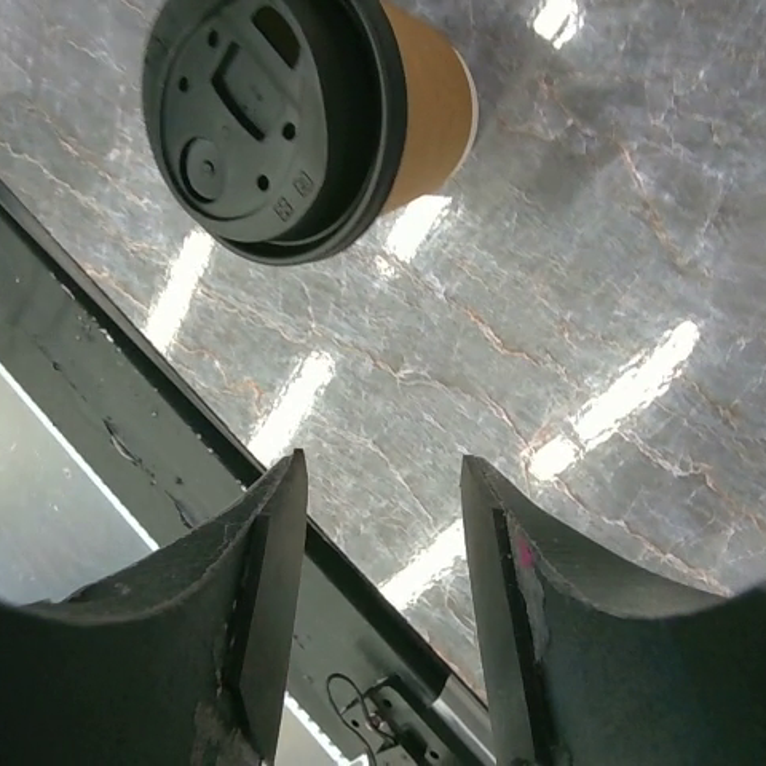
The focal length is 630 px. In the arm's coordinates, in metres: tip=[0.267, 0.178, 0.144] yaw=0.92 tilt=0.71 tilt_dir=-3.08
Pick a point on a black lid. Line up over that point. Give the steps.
Black lid: at (275, 102)
Where the gripper would land: (542, 336)
Error right in the image ≈ -0.048 m
Error up in the image ≈ 0.084 m
Image right, in the arm's axes = (cos(yaw), sin(yaw)) = (cos(0.92), sin(0.92)) = (0.606, 0.796)
Image up, in the arm's axes = (-sin(yaw), cos(yaw)) = (-0.796, 0.606)
Move = error right × image right + error up × image up = -0.048 × (0.606, 0.796) + 0.084 × (-0.796, 0.606) = (-0.096, 0.013) m
Target = tip + move = (0.267, 0.178) + (-0.096, 0.013) = (0.171, 0.191) m
Length of the move = √((-0.096)² + 0.013²) = 0.097 m
Lined up already (within 0.02 m)? 0.097 ≥ 0.02, so no
